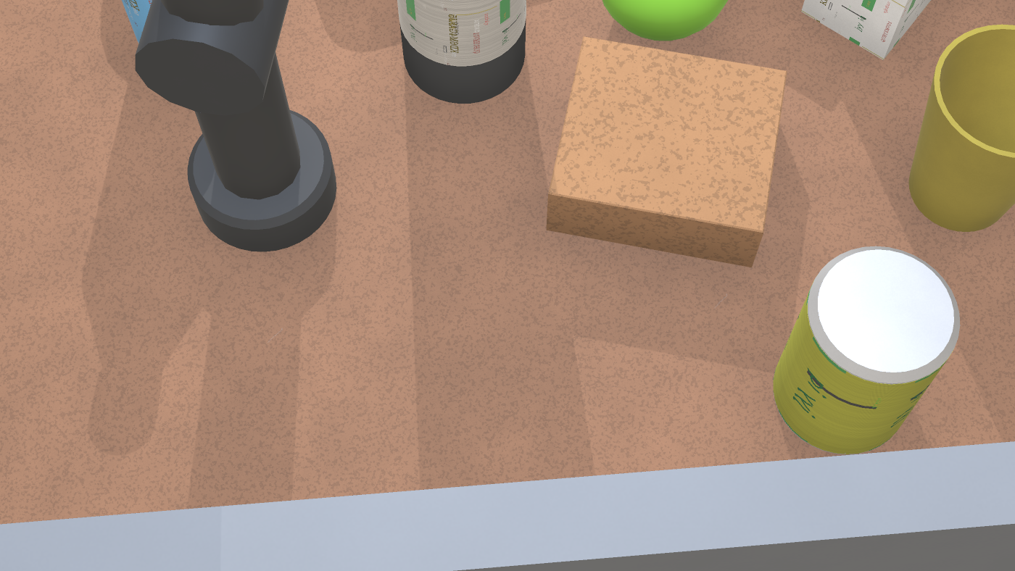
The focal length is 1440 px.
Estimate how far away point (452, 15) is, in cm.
80.3
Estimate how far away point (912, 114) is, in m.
0.880
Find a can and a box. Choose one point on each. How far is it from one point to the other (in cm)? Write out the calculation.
Can: pixel (864, 348), depth ≈ 69.1 cm
Box: pixel (667, 151), depth ≈ 81.6 cm
Offset in the image plane ≈ 13.3 cm
Depth offset = 81.6 − 69.1 = 12.5 cm
Straight-line distance = √(offset in the image plane² + depth offset²) = √(13.3² + 12.5²) = 18.3 cm
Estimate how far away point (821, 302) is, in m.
0.702
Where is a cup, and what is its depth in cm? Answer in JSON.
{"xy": [985, 109], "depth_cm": 83.5}
